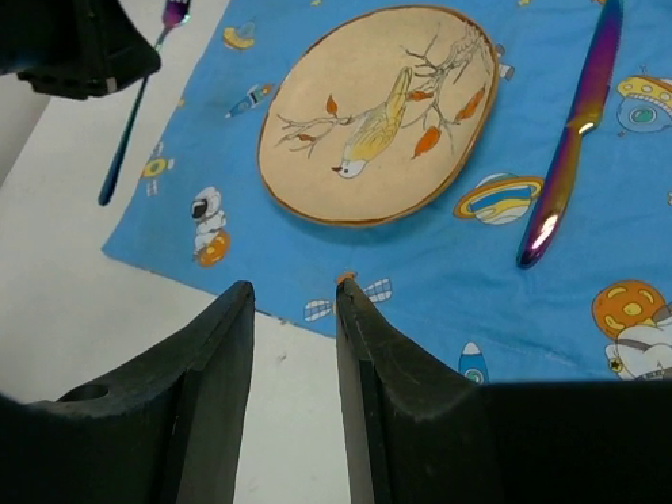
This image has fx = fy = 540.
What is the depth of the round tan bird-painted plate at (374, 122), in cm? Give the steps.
Actual size ~ 19.3 cm
Edge pixels: (324, 221), (431, 6)
Size in pixels = sqrt((431 - 324)**2 + (221 - 6)**2) = 240 px
Distance = focal length * actual size / size in pixels = 540 * 19.3 / 240 = 43.4 cm
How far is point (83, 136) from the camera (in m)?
0.67
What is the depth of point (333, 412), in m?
0.35
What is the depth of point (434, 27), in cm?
42.0
